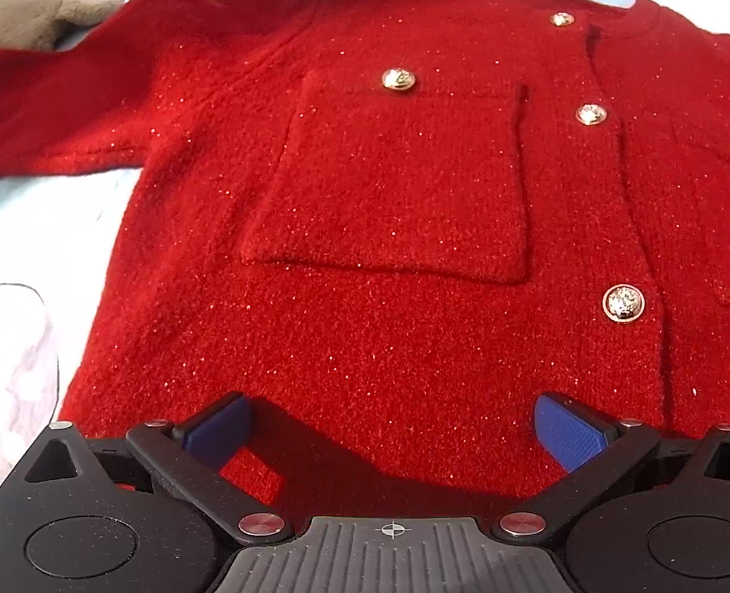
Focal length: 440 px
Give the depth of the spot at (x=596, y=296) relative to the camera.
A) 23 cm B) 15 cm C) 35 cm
B
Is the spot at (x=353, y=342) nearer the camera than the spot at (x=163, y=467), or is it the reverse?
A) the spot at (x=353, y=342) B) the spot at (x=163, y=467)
B
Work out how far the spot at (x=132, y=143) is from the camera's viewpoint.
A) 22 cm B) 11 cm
A
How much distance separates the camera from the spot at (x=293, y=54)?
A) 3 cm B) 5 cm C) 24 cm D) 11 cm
C
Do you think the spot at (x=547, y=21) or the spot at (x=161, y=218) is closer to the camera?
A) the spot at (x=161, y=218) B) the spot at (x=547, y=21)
A
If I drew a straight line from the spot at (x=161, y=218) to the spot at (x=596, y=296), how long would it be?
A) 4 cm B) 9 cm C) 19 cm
C
